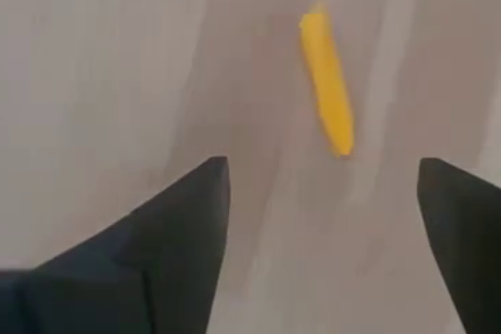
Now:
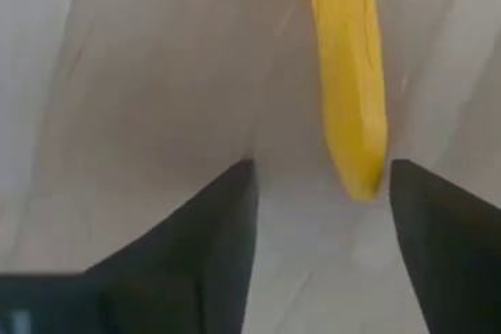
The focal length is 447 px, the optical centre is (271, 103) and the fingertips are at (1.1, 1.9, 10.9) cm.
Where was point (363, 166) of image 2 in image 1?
[341, 132]
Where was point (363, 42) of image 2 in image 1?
[333, 74]
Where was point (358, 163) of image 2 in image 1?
[338, 131]
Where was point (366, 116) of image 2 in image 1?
[341, 105]
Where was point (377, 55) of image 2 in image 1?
[341, 78]
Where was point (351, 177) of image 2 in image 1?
[336, 140]
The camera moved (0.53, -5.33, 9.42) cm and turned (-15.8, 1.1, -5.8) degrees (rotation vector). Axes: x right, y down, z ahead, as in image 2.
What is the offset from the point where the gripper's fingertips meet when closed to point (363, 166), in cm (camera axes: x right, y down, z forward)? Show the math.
Match in image 1: (341, 132)
Lens distortion: small
Corrected for the turn = (341, 132) rotated by (15.8, -1.1, 5.8) degrees = (336, 14)
Parallax in y = 14 - 166 = -152 px
Pixels from centre = 14 - 103 = -89 px
Depth = (focal length * move down - pixels from centre * move ahead) / parallax = (447 * (-5.33) - (-89) * 9.42) / (-152) = (-2382.51 - (-838.38)) / (-152) = -1544.13 / (-152) = 10.2 cm
Right of the camera = (x - centre x) * depth / focal length = (363 - 271) * 10.2 / 447 = 2.1 cm
Down from the camera = (y - centre y) * depth / focal length = (166 - 103) * 10.2 / 447 = 1.4 cm
Offset = (right, down, depth) - fingertips = (2.1, 1.4, 10.2) - (1.1, 1.9, 10.9) = (1.0, -0.5, -0.7) cm
Between the fingers? yes
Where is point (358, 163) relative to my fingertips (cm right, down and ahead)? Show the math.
Match in image 1: (338, 131)
Lens distortion: small
Corrected for the turn = (338, 131) rotated by (15.8, -1.1, 5.8) degrees = (334, 13)
Parallax in y = 13 - 163 = -150 px
Pixels from centre = 13 - 103 = -90 px
Depth = (focal length * move down - pixels from centre * move ahead) / parallax = (447 * (-5.33) - (-90) * 9.42) / (-150) = (-2382.51 - (-847.8)) / (-150) = -1534.71 / (-150) = 10.2 cm
Right of the camera = (x - centre x) * depth / focal length = (358 - 271) * 10.2 / 447 = 2.0 cm
Down from the camera = (y - centre y) * depth / focal length = (163 - 103) * 10.2 / 447 = 1.4 cm
Offset = (right, down, depth) - fingertips = (2.0, 1.4, 10.2) - (1.1, 1.9, 10.9) = (0.9, -0.5, -0.7) cm
Between the fingers? yes
